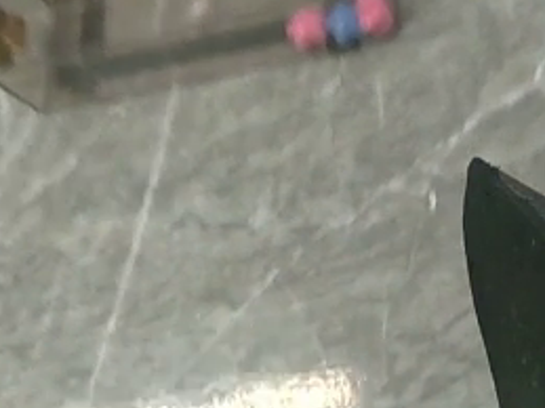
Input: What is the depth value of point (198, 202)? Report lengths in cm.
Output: Approximately 44.8 centimetres.
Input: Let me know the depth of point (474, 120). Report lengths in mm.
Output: Depth: 409 millimetres.
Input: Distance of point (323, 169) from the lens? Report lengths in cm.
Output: About 42.9 centimetres from the camera.
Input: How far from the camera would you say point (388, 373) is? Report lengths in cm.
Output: Roughly 38.9 centimetres.
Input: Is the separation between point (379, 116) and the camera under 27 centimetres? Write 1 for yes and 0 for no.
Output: 0
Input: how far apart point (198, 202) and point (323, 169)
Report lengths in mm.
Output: ~70 millimetres
